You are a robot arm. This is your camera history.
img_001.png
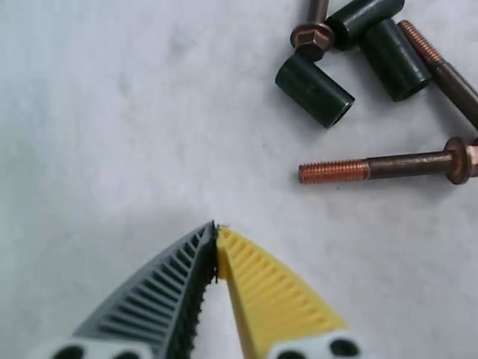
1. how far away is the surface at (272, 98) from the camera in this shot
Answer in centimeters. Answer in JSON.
{"answer_cm": 15.5}
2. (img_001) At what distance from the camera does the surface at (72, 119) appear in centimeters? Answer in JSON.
{"answer_cm": 15.7}
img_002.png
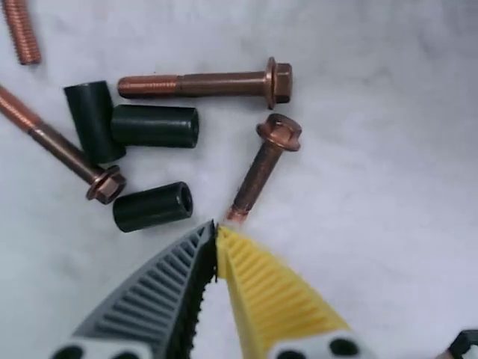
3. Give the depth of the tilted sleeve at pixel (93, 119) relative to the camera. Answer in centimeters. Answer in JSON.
{"answer_cm": 13.9}
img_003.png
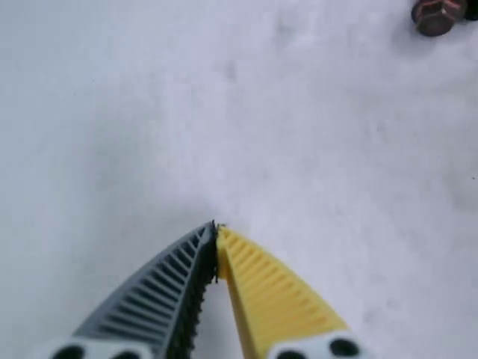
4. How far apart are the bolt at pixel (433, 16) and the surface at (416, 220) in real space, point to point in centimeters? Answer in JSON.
{"answer_cm": 8.2}
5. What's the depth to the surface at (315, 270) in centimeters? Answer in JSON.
{"answer_cm": 13.6}
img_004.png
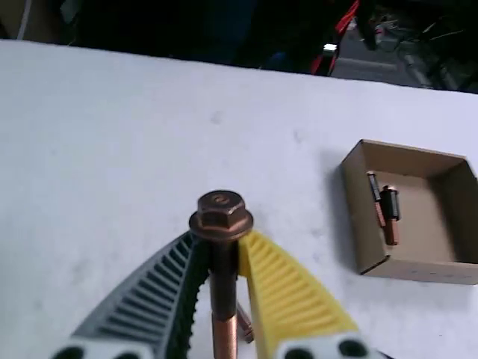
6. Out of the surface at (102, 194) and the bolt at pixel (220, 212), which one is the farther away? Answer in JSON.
{"answer": "surface at (102, 194)"}
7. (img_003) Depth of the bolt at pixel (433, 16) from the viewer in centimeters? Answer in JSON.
{"answer_cm": 13.6}
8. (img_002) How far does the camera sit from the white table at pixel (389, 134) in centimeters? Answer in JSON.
{"answer_cm": 14.9}
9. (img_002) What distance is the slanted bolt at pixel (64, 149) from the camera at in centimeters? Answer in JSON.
{"answer_cm": 15.1}
